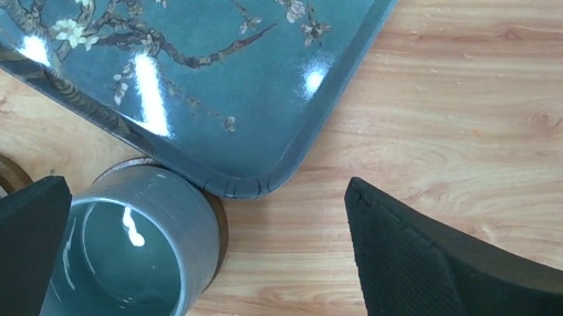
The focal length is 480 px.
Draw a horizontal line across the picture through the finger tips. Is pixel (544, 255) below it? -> yes
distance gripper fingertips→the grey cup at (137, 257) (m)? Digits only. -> 0.204
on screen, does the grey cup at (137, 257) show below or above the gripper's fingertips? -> below
